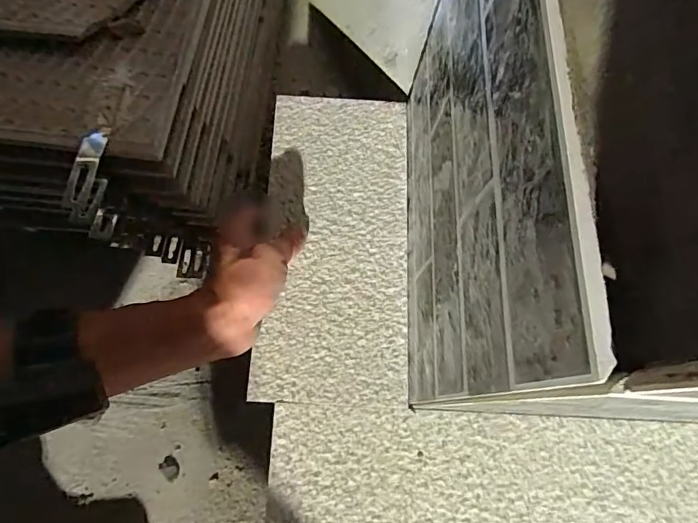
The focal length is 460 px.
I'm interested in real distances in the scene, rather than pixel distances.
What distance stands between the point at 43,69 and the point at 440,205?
29.3 cm

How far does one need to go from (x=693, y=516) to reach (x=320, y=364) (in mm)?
318

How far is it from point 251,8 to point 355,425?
44.1cm

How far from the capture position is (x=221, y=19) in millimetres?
390

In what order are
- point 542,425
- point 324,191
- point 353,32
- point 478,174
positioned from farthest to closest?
1. point 353,32
2. point 324,191
3. point 542,425
4. point 478,174

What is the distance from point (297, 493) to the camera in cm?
36.2

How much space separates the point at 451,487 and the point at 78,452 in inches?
13.94

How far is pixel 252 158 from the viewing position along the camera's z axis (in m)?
0.519

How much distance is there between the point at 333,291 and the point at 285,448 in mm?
134

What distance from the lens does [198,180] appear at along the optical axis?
372mm

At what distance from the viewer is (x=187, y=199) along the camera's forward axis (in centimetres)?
36.0

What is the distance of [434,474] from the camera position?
37.4 cm

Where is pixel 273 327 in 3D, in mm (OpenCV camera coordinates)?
(-65, 57, 398)

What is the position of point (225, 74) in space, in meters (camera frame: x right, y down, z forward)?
(-0.113, -0.171, 0.418)

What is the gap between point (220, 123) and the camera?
414 mm

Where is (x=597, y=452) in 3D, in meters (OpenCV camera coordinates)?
(0.202, 0.155, 0.388)

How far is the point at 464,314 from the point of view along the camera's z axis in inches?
10.31

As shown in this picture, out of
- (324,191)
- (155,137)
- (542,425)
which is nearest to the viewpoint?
(155,137)

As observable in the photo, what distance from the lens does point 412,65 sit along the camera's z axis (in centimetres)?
45.0

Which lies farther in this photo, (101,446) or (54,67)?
(101,446)

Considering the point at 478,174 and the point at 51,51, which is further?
the point at 51,51

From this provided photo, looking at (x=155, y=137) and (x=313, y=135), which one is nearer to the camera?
(x=155, y=137)

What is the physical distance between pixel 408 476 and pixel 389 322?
0.122 meters
